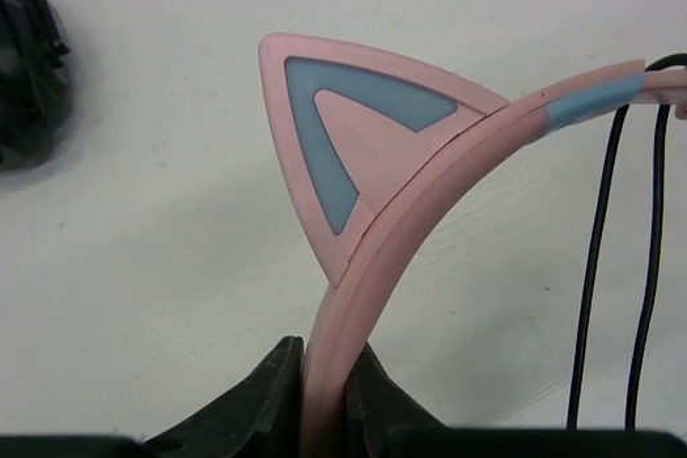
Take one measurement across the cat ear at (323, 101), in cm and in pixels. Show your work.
Actual span ≈ 4.0 cm
Edge pixels: (262, 43), (407, 181)
Span in the image = √((407 - 262)² + (181 - 43)²) = 200 px
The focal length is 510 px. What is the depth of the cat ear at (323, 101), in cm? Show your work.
Distance from the camera = focal length × actual span / span in the image = 510 × 4.0 / 200 = 10.2 cm
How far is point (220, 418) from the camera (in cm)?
8.7
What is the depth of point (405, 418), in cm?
8.6
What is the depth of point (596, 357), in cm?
35.8
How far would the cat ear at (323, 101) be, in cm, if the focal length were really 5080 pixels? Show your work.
Distance from the camera = focal length × actual span / span in the image = 5080 × 4.0 / 200 = 101.6 cm
